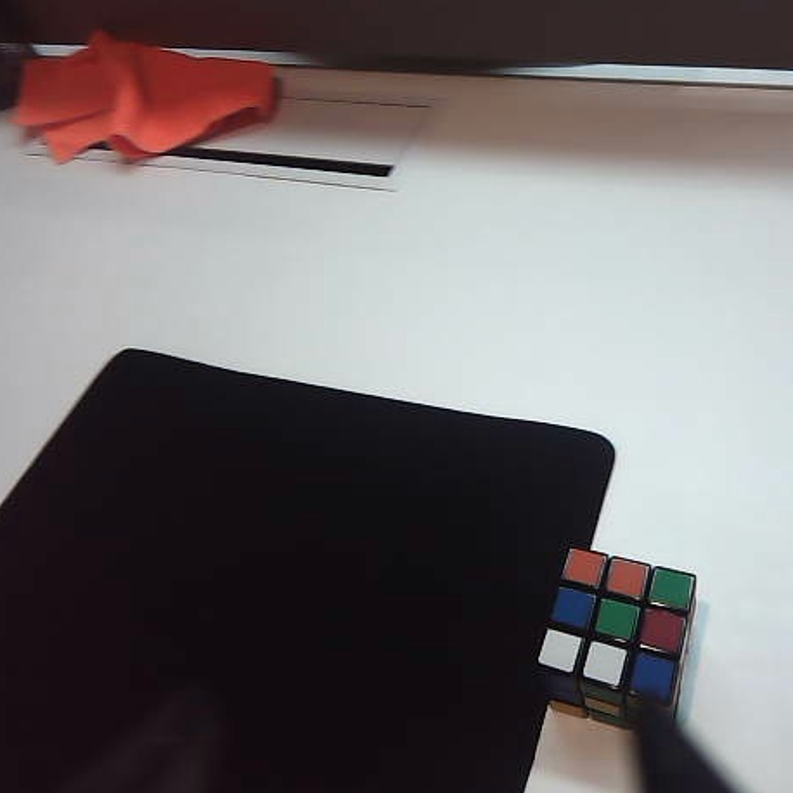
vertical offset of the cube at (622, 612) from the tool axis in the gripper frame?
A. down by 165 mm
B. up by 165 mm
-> A.
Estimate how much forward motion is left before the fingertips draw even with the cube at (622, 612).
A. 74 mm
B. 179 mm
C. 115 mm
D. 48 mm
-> B.
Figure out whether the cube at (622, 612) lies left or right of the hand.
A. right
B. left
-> A.
